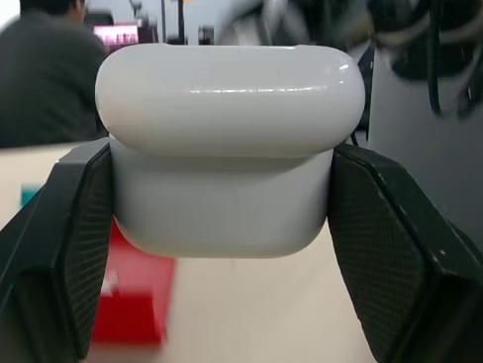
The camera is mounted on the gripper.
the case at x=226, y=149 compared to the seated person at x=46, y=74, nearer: the case
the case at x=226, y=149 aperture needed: 4.9 centimetres
